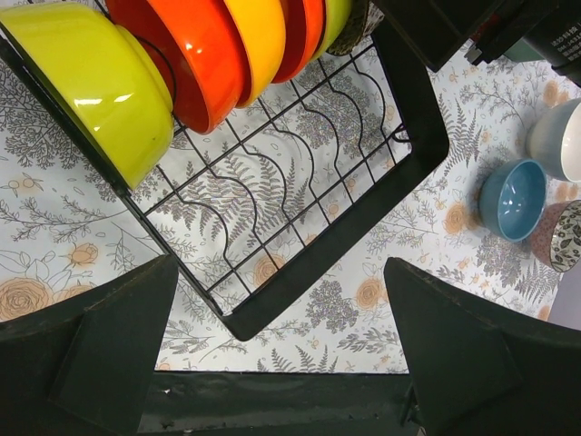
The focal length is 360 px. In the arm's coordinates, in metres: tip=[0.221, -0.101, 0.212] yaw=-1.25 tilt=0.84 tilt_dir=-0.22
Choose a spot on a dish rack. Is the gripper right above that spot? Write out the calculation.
Dish rack: pixel (270, 222)
Going straight down, the gripper lands at: (172, 206)
Error right in the image ≈ 0.096 m
Error up in the image ≈ -0.021 m
Image right, in the arm's axes = (cos(yaw), sin(yaw)) = (cos(-1.25), sin(-1.25)) = (0.315, -0.949)
Image up, in the arm's axes = (-sin(yaw), cos(yaw)) = (0.949, 0.315)
Move = error right × image right + error up × image up = 0.096 × (0.315, -0.949) + (-0.021) × (0.949, 0.315) = (0.010, -0.098) m
Goal = tip + move = (0.221, -0.101) + (0.010, -0.098) = (0.231, -0.199) m
Length of the move = √(0.010² + (-0.098)²) = 0.099 m
Lined up (within 0.02 m)? 0.099 ≥ 0.02, so no
